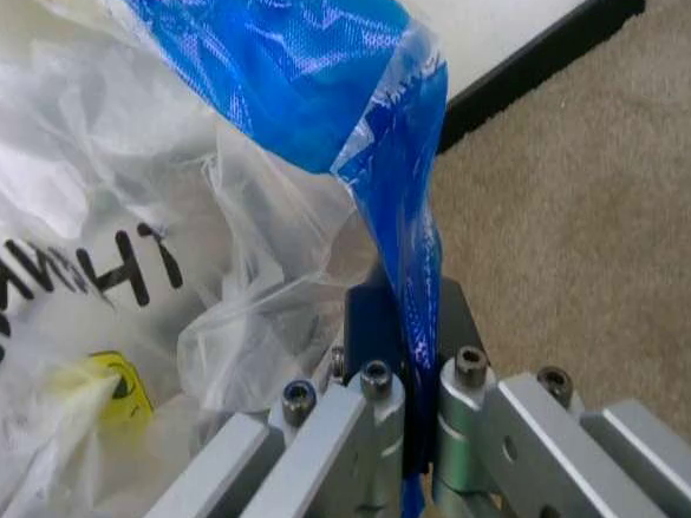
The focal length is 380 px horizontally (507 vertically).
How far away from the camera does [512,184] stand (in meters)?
0.454

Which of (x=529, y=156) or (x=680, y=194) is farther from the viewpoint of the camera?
(x=529, y=156)

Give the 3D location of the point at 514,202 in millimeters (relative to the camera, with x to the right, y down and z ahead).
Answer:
(197, -50, 443)

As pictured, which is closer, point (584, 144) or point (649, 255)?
point (649, 255)

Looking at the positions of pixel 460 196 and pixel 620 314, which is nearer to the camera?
pixel 620 314

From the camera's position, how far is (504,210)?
0.443 metres

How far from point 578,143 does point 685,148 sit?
3.83 inches

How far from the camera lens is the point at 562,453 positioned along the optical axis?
0.206 ft

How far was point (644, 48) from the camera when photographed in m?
0.454

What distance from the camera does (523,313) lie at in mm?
379

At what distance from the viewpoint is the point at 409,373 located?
0.100 m

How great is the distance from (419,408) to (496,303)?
1.086 feet

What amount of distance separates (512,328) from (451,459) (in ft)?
1.047

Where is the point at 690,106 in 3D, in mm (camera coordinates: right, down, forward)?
(366, -121, 396)

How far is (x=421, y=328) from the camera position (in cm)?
10.2

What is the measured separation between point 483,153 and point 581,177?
0.386 ft

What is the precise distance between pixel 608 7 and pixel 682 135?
159 millimetres

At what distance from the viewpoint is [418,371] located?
9.9 centimetres

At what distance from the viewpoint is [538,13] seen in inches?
17.85

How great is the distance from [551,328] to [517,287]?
0.048m

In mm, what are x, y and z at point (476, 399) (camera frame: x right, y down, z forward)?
(31, 25, 88)
